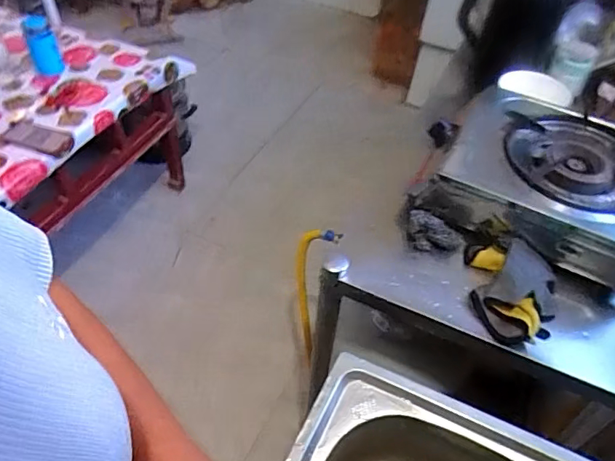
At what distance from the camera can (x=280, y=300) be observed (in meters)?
1.53

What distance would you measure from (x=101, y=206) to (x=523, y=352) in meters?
1.58

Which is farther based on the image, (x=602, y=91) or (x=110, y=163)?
(x=110, y=163)

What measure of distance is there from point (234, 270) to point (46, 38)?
0.93 m

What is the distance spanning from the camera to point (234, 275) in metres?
1.69

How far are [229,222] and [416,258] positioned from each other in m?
1.19

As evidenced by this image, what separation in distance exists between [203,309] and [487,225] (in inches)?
41.03

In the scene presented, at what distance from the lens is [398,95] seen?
2335 millimetres

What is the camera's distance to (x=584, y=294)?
0.72 metres

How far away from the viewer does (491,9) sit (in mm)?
1018

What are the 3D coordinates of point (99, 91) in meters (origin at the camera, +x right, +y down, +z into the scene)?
(-0.590, -0.395, 1.410)

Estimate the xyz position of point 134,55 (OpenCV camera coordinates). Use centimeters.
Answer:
(-55.0, -55.6, 157.6)

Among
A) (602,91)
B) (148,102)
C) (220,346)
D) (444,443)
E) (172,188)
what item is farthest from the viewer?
(172,188)

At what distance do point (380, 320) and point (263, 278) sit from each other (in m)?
0.79

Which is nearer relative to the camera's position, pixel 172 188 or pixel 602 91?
pixel 602 91

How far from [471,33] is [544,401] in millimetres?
905

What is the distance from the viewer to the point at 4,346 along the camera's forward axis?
0.24 m

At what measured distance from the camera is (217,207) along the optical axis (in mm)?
1864

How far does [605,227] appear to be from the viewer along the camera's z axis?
0.67 m

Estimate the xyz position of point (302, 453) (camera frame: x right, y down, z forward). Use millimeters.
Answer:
(-5, 248, 548)

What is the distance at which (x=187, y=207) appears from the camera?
186.9cm

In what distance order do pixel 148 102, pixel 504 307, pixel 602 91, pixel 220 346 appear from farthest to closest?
pixel 148 102
pixel 220 346
pixel 602 91
pixel 504 307

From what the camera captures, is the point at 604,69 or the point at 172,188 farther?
the point at 172,188
